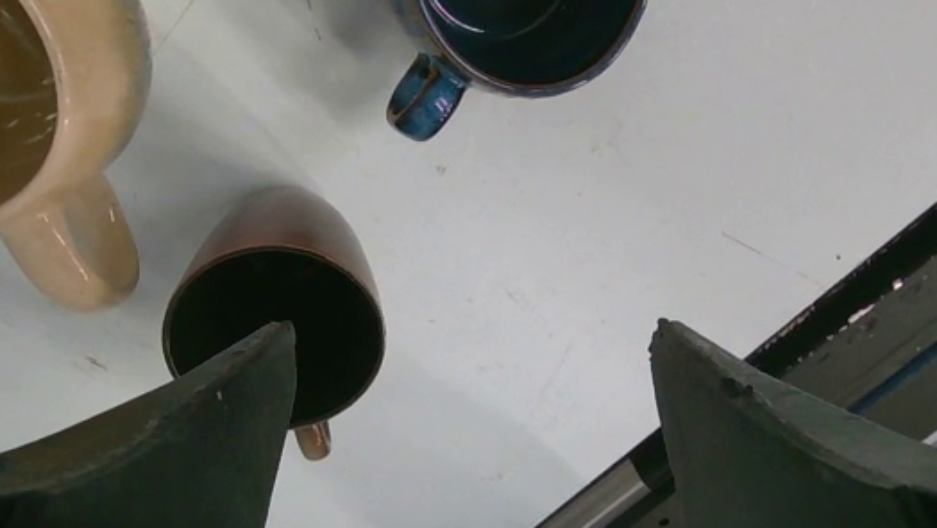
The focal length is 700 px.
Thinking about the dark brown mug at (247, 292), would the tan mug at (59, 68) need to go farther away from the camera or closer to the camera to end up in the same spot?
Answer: farther
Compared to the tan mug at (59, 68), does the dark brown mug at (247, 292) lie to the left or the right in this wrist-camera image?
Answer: right
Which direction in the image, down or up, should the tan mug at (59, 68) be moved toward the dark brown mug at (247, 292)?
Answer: down
